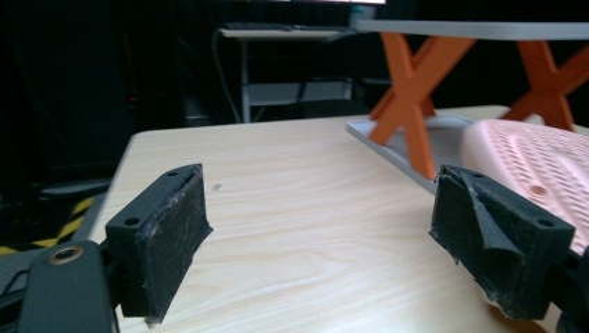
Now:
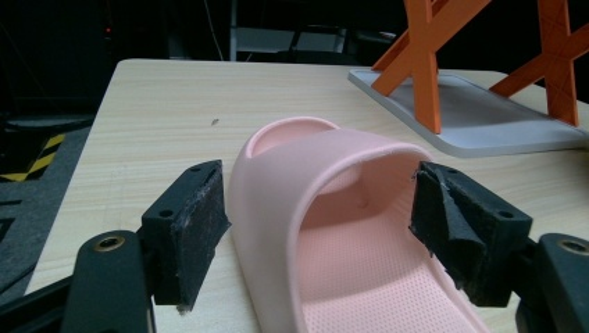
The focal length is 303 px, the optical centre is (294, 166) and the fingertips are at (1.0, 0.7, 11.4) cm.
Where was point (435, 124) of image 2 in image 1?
[428, 170]
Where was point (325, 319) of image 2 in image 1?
out of view
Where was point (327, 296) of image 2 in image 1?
out of view
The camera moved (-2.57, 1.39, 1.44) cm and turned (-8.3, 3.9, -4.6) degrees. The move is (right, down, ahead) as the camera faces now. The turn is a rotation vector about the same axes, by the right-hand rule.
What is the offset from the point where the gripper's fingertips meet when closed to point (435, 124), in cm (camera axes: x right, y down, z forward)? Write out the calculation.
In image 1: (428, 170)
Lens distortion: small
With the camera's turn undone = (428, 170) rotated by (8.3, -3.9, 4.6) degrees = (406, 136)
Parallax in x = 406 - 435 = -29 px
Pixels from centre = 406 - 294 = 112 px
Depth = (focal length * move right - pixels from centre * move ahead) / parallax = (303 * (-2.57) - 112 * 1.44) / (-29) = (-778.71 - 161.28) / (-29) = -939.99 / (-29) = 32.4 cm
Right of the camera ≈ 15.2 cm
Down from the camera ≈ -4.6 cm
From the fingertips = (right, down, depth) - fingertips = (15.2, -4.6, 32.4) - (1.0, 0.7, 11.4) = (14.2, -5.3, 21.0) cm
Between the fingers? no
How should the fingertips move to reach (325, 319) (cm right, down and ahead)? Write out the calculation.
In image 1: out of view, so can't triangulate
Depth ≈ 13.7 cm
Right of the camera = (x - centre x) * depth / focal length = (325 - 294) * 13.7 / 303 = 1.4 cm
Down from the camera = (y - centre y) * depth / focal length = (319 - 166) * 13.7 / 303 = 6.9 cm
From the fingertips = (right, down, depth) - fingertips = (1.4, 6.9, 13.7) - (1.0, 0.7, 11.4) = (0.4, 6.2, 2.3) cm
Between the fingers? no
